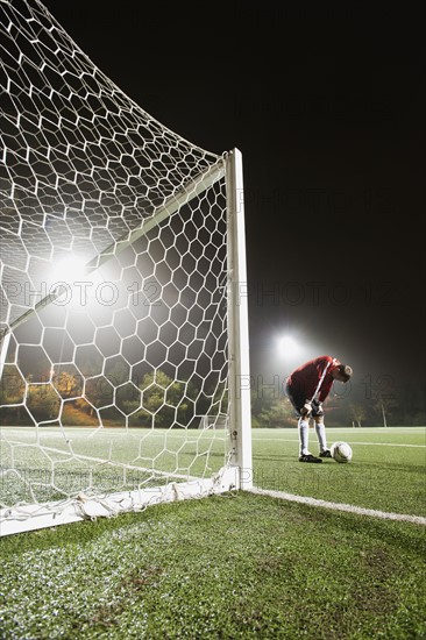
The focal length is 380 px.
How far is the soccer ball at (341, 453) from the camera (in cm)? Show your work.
Edge pixels: (331, 452), (352, 452)
True size: about 21.5 cm
Apparent size = 352 - 331 = 21 px
Distance = focal length * true size / apparent size = 380 * 21.5 / 21 = 389.0 cm
